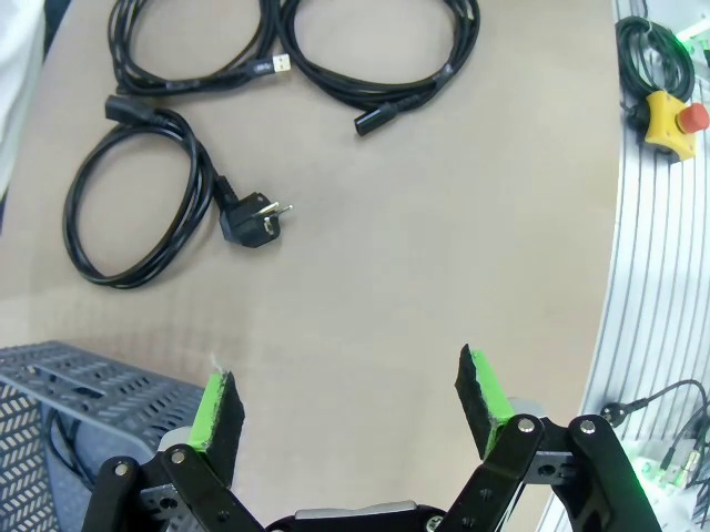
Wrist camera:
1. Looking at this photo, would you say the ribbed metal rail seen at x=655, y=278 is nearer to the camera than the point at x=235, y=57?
No
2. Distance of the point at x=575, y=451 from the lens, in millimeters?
About 84 millimeters
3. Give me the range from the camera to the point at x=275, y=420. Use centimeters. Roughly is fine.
About 31 centimeters
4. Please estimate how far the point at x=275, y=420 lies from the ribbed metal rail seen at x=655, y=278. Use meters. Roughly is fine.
About 0.51 meters
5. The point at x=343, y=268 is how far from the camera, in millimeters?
About 306 millimeters
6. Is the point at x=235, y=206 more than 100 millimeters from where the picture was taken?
Yes
